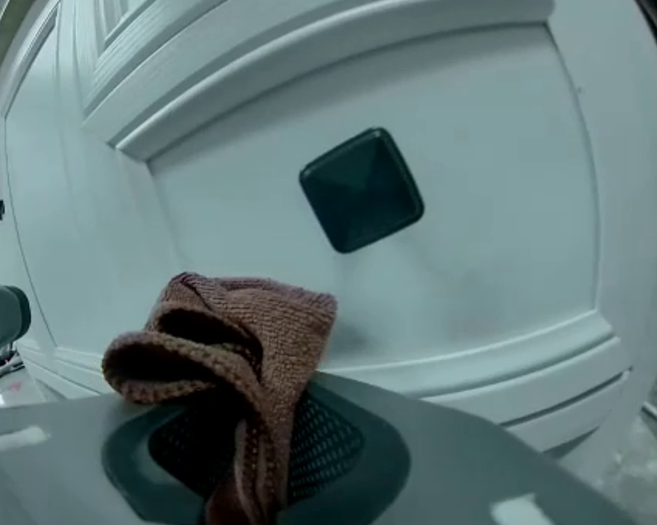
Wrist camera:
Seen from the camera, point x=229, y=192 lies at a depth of 89 millimeters.
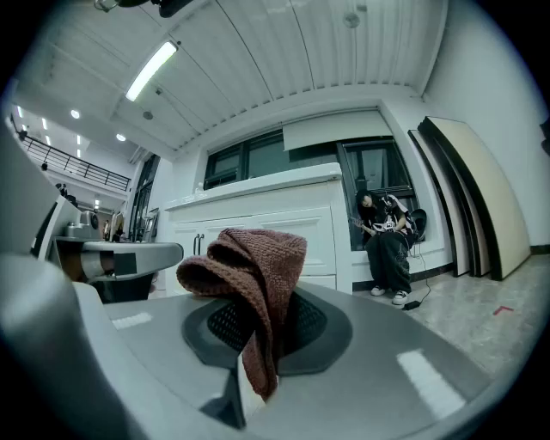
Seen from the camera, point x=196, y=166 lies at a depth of 2394 millimeters.
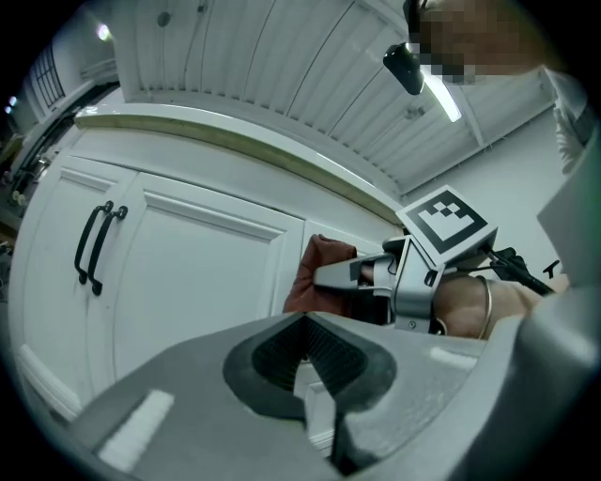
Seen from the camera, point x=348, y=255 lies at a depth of 161 millimeters.
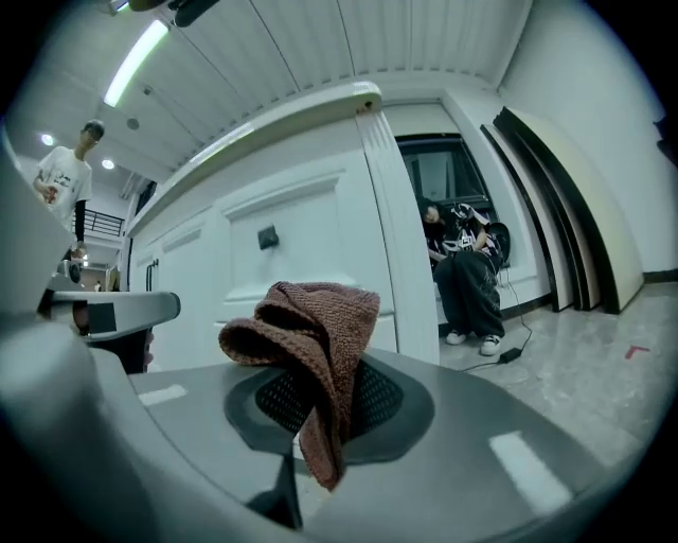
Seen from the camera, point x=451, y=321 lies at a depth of 854 millimeters.
